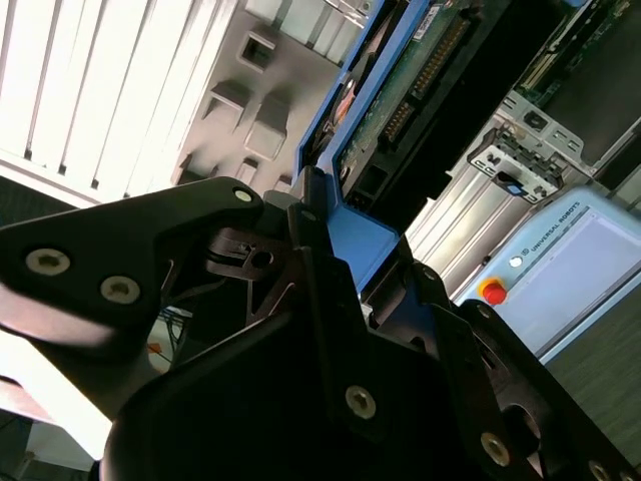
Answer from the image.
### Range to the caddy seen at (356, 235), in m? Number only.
0.132

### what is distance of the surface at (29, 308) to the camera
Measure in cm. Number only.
6.3

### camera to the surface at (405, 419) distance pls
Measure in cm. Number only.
7.4

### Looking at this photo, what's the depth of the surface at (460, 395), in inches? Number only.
3.1

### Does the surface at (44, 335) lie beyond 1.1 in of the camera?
yes

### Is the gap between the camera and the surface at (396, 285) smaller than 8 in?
yes

